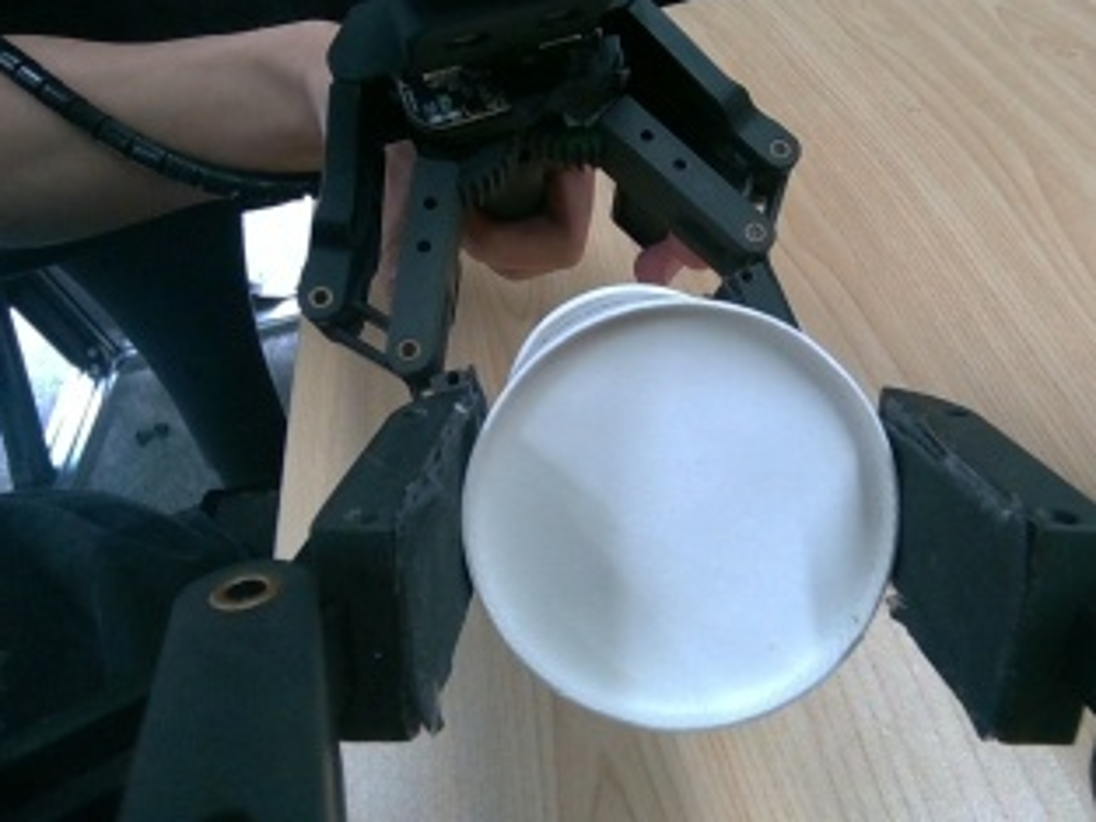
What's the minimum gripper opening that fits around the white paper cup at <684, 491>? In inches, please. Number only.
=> 1.9
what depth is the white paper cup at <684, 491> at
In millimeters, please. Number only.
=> 85
